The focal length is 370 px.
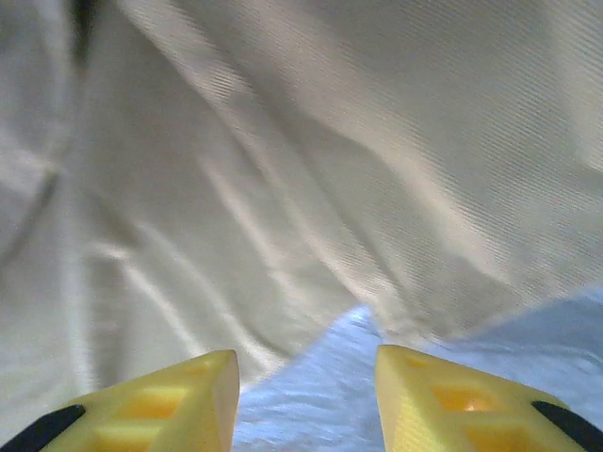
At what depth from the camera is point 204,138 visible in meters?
0.16

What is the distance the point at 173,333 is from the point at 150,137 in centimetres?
10.3

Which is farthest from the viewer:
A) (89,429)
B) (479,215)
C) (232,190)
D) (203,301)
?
(203,301)

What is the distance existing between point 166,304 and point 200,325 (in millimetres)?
21

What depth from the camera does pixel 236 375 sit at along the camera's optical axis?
9.3 centimetres

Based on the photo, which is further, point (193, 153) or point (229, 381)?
point (193, 153)

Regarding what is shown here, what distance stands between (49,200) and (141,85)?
3.28 inches

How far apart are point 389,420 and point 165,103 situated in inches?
5.84

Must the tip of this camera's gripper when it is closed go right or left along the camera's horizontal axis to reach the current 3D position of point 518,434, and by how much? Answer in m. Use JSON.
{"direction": "right", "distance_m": 0.034}

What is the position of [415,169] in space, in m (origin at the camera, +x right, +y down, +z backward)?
(0.045, -0.023, -0.146)

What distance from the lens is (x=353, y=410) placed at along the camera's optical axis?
186mm

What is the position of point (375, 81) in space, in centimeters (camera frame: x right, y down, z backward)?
(2.8, -5.5, -14.0)

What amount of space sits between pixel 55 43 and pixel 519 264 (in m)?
0.22

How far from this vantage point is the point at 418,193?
148 mm

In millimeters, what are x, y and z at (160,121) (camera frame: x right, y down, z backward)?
(-63, -47, -163)

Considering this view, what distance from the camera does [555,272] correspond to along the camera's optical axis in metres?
0.14

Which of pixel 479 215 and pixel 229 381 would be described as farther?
pixel 479 215

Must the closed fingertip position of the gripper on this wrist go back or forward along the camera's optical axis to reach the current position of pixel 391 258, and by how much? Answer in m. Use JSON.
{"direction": "forward", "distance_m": 0.065}

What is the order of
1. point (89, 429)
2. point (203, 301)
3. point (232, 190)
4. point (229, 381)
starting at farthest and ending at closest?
point (203, 301)
point (232, 190)
point (229, 381)
point (89, 429)

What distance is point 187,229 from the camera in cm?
17.7

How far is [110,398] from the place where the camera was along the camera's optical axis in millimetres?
67

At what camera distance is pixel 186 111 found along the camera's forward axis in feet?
0.52

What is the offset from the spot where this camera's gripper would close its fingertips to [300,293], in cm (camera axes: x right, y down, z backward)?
(-0.2, -0.4, -8.0)

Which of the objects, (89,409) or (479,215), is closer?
(89,409)

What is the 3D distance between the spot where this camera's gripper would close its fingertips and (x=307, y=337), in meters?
0.09

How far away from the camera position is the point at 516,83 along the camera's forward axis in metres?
0.13

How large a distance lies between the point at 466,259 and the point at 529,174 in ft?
0.13
